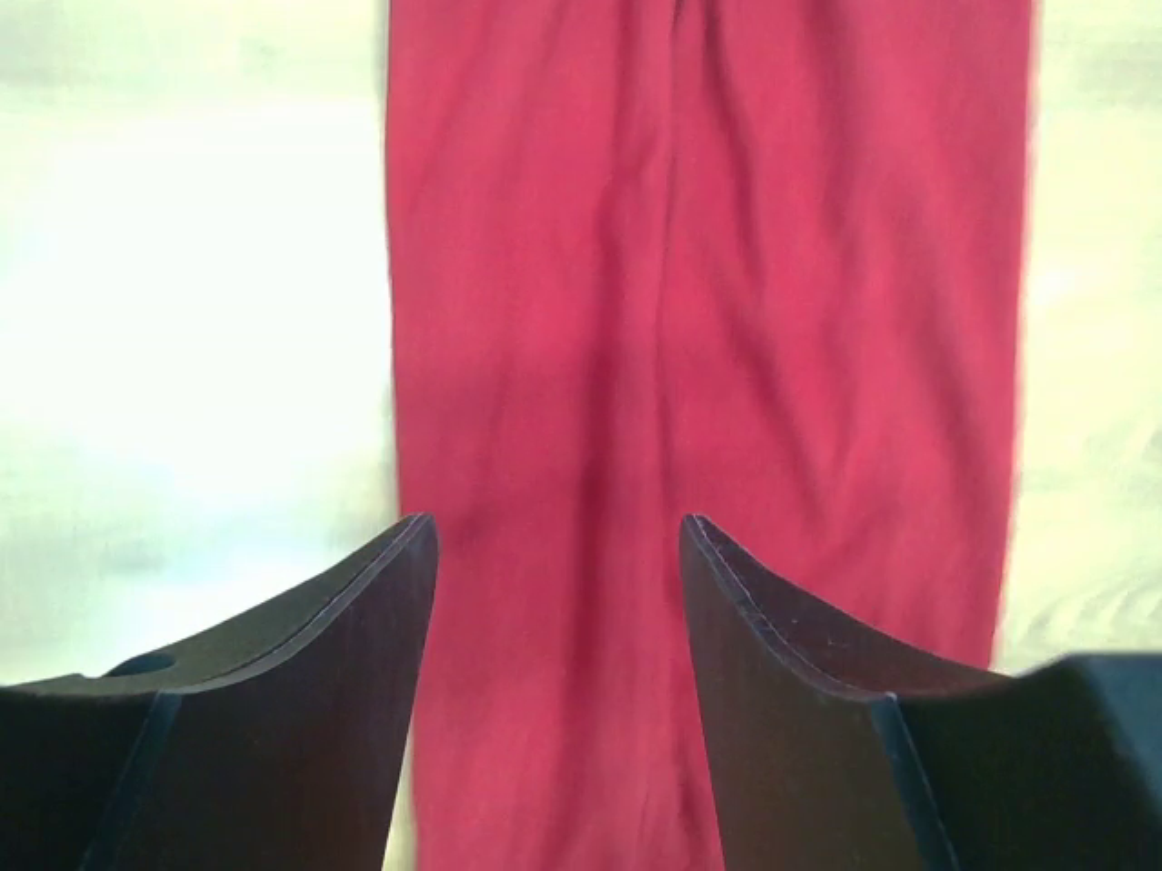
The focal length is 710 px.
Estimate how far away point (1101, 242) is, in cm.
26.3
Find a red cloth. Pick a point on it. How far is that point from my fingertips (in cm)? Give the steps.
Where the fingertips would meet: at (555, 534), depth ≈ 14.9 cm
Red cloth: at (709, 234), depth ≈ 22.8 cm
Forward = object depth - fingertip depth = 22.8 - 14.9 = 7.9 cm
Right of the fingertips ≈ 4.6 cm
Down from the fingertips ≈ -8.6 cm
Total distance = sqrt(forward^2 + right^2 + down^2) = sqrt(7.9^2 + 4.6^2 + (-8.6)^2) = 12.6 cm
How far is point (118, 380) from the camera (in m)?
0.207
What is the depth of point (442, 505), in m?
0.227
